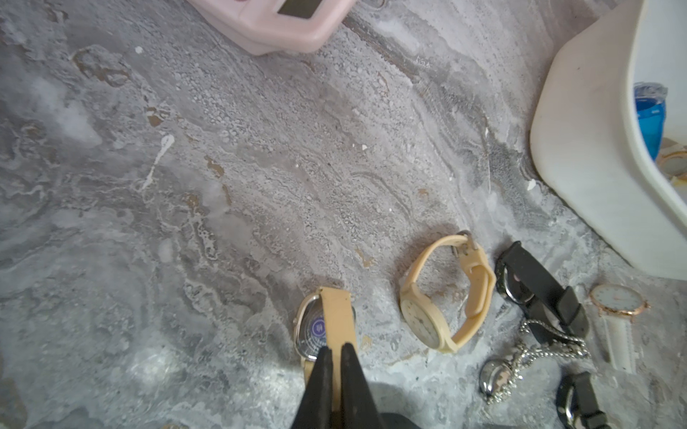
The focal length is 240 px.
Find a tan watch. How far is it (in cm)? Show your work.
Position in the image: (423, 316)
Endpoints: (408, 325), (488, 262)
Size in pixels = √((488 − 408)² + (325 − 262)²) = 102 px
Real size ≈ 6.1 cm
Distance from the camera = focal length × real size ÷ size in pixels = 240 × 6.1 ÷ 102 = 14.4 cm
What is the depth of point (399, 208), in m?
0.160
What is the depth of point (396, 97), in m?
0.164
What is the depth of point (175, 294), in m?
0.115
